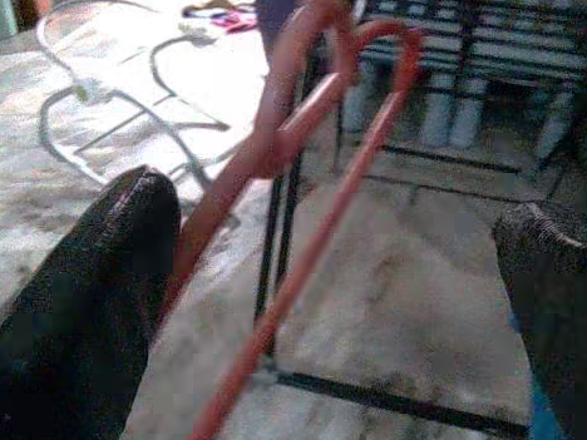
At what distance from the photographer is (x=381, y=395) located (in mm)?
877

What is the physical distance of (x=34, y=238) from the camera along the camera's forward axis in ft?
3.723

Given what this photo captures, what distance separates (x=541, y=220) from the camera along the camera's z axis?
9.0 cm

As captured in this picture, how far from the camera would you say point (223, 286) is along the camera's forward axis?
1.068m

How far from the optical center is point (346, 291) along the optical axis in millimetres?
1081

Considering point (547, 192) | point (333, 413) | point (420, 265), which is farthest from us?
point (547, 192)

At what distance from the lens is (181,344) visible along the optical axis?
3.158 feet

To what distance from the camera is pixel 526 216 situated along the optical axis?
94mm

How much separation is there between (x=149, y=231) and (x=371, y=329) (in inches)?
38.29

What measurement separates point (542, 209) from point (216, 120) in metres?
1.477

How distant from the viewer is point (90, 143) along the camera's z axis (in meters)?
1.398

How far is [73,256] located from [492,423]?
3.064ft

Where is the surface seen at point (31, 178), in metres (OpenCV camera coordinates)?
(-0.668, -0.106, 1.291)

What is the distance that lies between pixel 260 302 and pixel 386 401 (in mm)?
278

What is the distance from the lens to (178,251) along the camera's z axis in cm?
10.8

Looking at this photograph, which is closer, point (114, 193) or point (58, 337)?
point (58, 337)

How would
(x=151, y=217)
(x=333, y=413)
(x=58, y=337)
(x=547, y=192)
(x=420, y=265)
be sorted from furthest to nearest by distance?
1. (x=547, y=192)
2. (x=420, y=265)
3. (x=333, y=413)
4. (x=151, y=217)
5. (x=58, y=337)

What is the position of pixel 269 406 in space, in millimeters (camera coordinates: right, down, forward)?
(-42, 323, 884)

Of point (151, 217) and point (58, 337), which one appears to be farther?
point (151, 217)

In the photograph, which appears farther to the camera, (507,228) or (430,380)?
(430,380)

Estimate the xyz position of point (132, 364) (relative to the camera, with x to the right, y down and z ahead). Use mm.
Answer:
(-25, 22, 79)

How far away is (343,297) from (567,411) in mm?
1001
